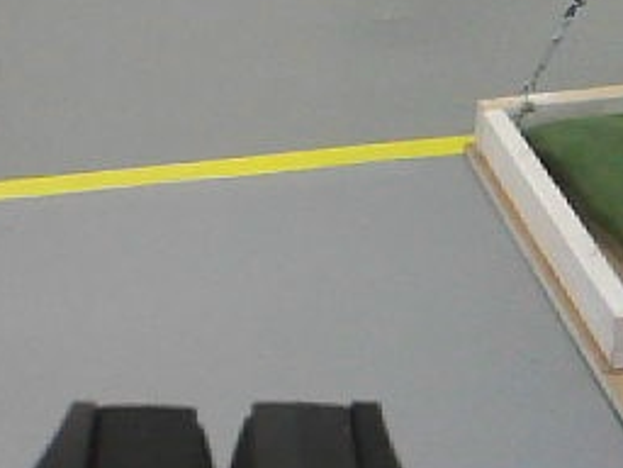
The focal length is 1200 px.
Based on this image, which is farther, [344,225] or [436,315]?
[344,225]

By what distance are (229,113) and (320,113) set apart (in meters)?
0.15

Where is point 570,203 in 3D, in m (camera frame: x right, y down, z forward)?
(0.358, -0.043, 1.699)

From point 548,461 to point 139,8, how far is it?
1.35 meters

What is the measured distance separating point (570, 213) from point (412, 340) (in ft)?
0.87

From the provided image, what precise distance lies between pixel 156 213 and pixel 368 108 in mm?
445

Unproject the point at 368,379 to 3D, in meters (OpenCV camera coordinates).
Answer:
(0.067, 0.172, 1.444)

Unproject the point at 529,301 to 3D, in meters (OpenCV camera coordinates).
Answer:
(0.277, 0.085, 1.566)

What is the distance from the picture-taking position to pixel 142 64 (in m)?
2.13

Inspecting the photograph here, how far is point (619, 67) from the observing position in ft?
6.98

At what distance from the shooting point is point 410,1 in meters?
2.33

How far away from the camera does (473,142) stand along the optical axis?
6.203 ft

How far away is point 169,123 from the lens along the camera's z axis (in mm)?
1964

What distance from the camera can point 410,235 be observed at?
168.7 centimetres

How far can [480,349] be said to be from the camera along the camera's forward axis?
1.49 metres

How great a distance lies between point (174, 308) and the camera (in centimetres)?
156.1

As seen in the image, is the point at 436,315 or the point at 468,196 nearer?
the point at 436,315

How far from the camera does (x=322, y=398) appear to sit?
136.3cm

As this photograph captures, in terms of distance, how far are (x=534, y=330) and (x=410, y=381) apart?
185mm

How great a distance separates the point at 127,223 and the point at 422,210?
42.5 cm
